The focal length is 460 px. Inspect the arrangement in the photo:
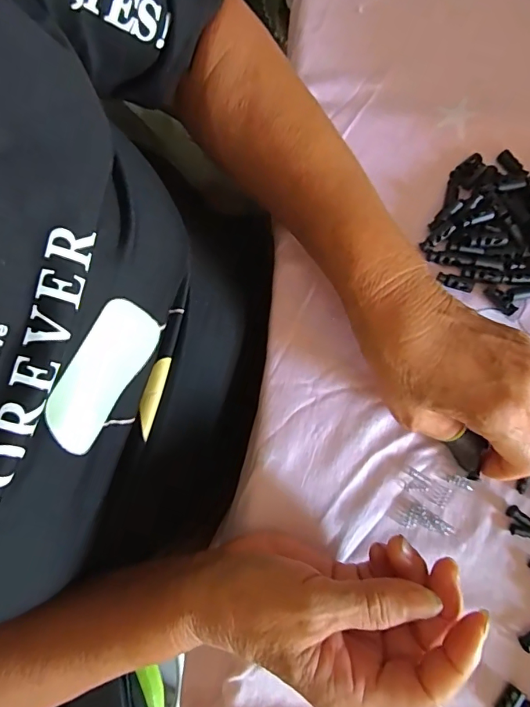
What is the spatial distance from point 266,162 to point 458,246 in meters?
0.148

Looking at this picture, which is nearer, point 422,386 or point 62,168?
point 62,168

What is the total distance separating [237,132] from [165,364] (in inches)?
5.72

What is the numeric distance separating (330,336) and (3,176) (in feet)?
0.690

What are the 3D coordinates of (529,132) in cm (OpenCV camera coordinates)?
(19.4, -16.2, 35.3)

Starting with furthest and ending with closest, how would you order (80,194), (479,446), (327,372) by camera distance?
(327,372), (479,446), (80,194)

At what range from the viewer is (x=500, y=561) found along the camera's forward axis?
28.0cm

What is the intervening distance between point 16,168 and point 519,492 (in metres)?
0.323

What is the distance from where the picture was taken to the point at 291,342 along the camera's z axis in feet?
1.041

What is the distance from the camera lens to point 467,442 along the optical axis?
0.277 meters

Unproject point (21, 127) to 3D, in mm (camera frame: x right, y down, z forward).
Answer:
(-95, -88, 180)

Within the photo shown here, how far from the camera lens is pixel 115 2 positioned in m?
0.226

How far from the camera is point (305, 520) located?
0.284m

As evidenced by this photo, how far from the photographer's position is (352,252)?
252 mm

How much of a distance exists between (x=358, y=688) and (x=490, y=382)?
0.158 m

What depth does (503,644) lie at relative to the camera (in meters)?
0.267

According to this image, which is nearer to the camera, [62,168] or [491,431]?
[62,168]

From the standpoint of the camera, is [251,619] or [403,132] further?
[403,132]

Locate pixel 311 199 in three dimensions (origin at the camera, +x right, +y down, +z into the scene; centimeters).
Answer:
(2.6, -8.6, 26.3)

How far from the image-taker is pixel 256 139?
0.897ft

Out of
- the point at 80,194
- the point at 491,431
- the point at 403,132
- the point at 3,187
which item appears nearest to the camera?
the point at 3,187

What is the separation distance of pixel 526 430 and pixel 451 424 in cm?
4.0

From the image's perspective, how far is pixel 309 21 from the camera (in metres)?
0.385
